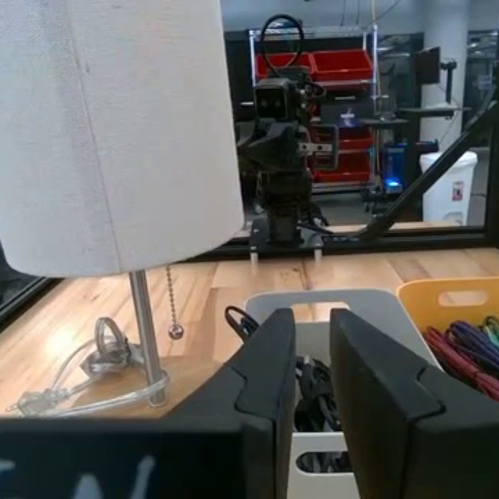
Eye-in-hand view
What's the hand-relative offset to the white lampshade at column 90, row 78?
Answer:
0.10 metres to the left, 0.06 metres up and 0.13 metres forward
